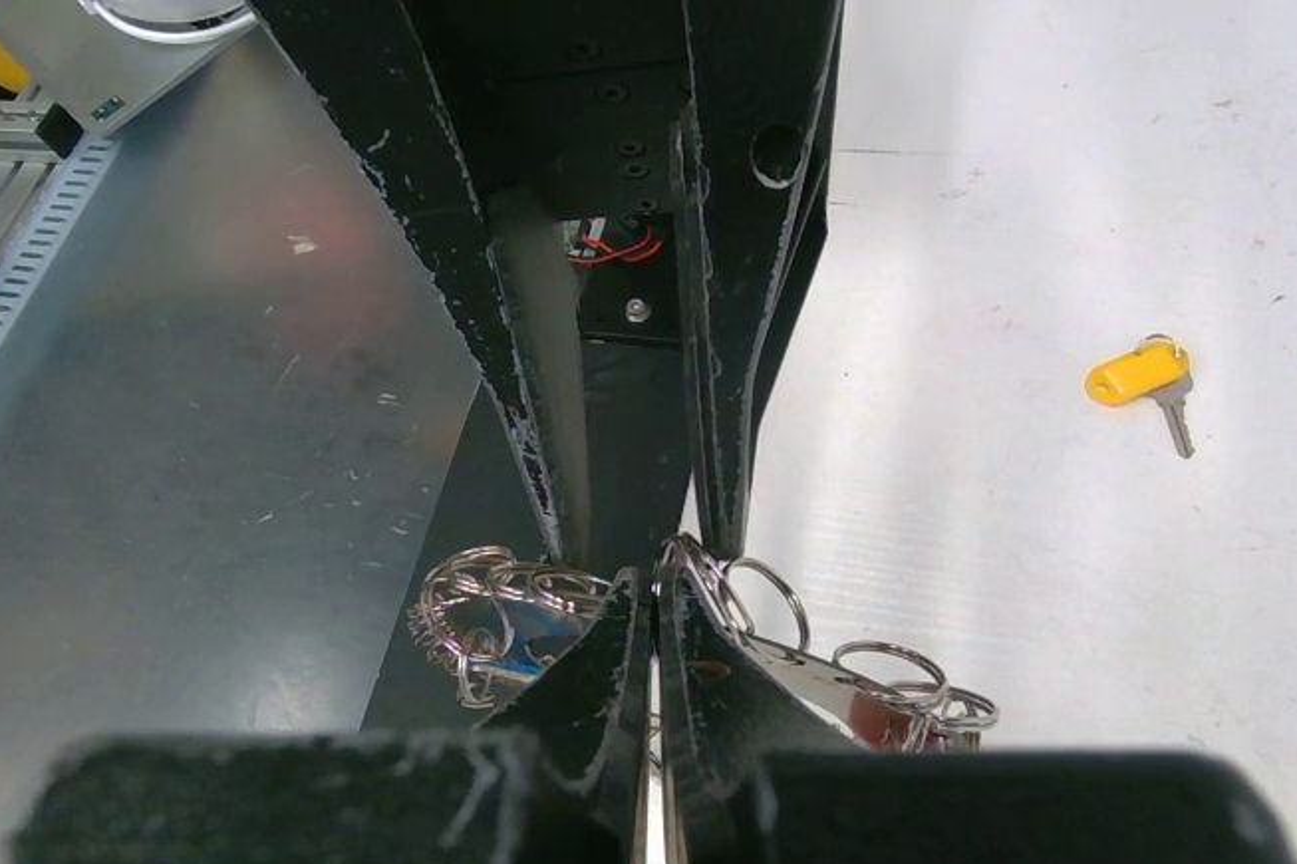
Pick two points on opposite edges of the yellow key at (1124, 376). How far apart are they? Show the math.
Physical size ≈ 4.9 cm
Edge pixels: (1090, 393), (1183, 349)
Apparent size = √((1183 - 1090)² + (393 - 349)²) = 103 px
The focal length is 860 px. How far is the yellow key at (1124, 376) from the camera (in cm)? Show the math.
Depth = focal length · physical size / apparent size = 860 · 4.9 / 103 = 40.9 cm
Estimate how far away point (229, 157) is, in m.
0.58
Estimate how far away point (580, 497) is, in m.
0.17
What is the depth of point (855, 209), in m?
0.48
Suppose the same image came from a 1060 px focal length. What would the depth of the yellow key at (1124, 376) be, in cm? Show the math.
Depth = focal length · physical size / apparent size = 1060 · 4.9 / 103 = 50.4 cm
